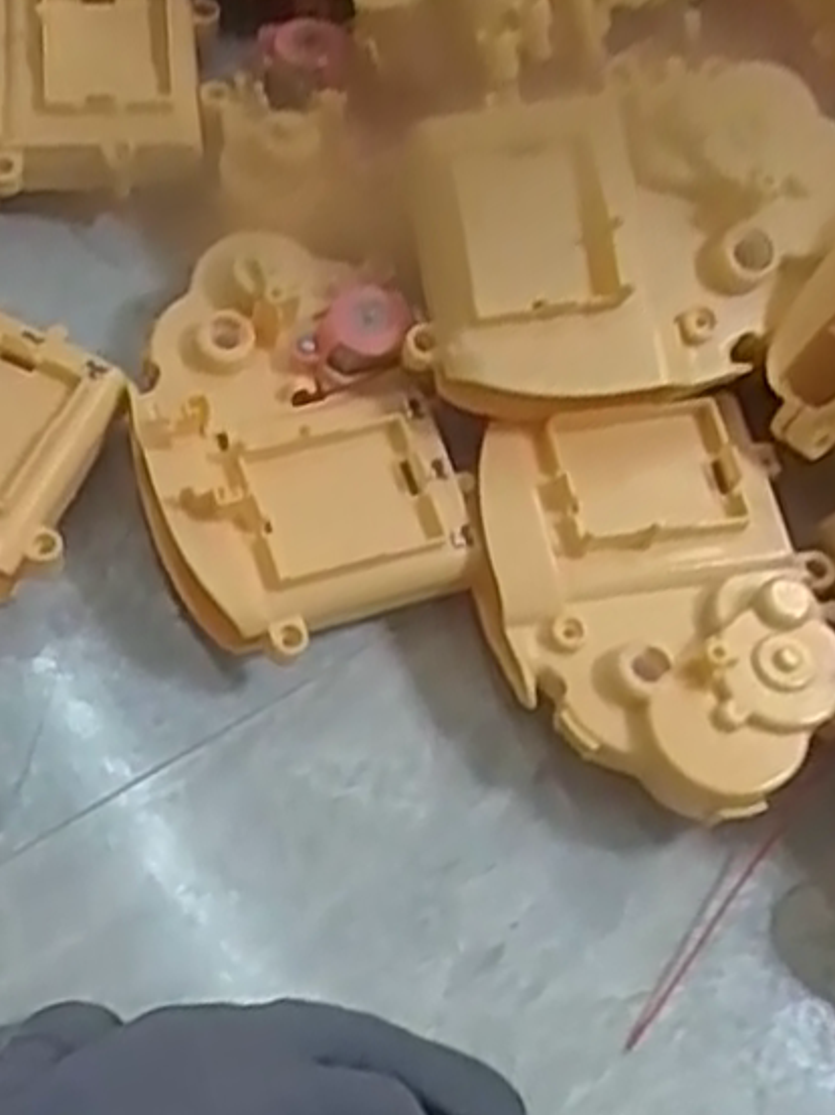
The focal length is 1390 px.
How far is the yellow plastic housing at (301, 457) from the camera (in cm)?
32.8
